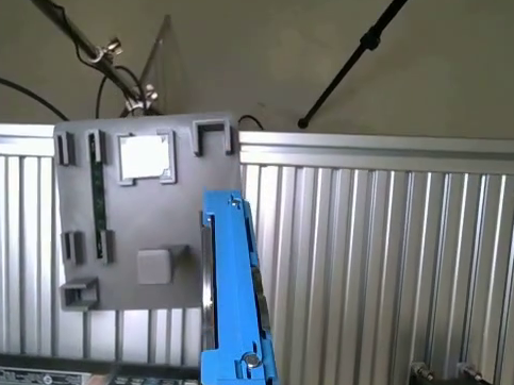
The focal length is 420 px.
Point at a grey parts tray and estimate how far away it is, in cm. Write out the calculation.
Pixel: (134, 177)
Endpoints: (146, 117), (153, 307)
Size in pixels = √((153 - 146)² + (307 - 117)²) = 190 px
Physical size ≈ 21.5 cm
Distance from the camera = focal length × physical size / size in pixels = 420 × 21.5 / 190 = 47.5 cm
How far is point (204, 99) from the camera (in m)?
1.27
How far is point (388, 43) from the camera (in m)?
1.24
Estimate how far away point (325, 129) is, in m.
1.26
